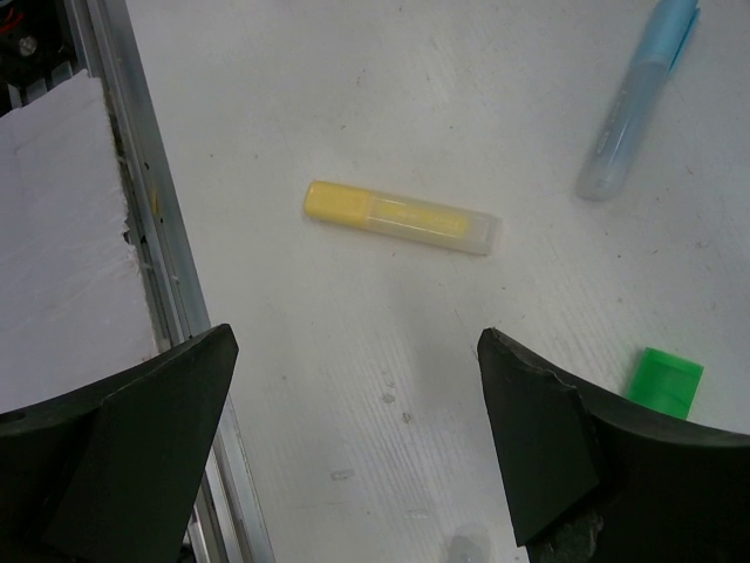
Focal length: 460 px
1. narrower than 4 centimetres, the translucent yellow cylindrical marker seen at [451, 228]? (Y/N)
Y
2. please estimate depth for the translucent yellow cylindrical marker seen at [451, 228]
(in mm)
Looks like 261 millimetres.
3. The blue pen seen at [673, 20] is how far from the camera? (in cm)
It's roughly 23.7 centimetres from the lens.
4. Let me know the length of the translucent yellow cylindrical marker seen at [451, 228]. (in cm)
Roughly 11.6 centimetres.
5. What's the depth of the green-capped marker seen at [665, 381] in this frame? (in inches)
The green-capped marker seen at [665, 381] sits about 8.5 inches away.
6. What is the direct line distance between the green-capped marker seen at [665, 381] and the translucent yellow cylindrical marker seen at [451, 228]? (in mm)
That's roughly 131 millimetres.
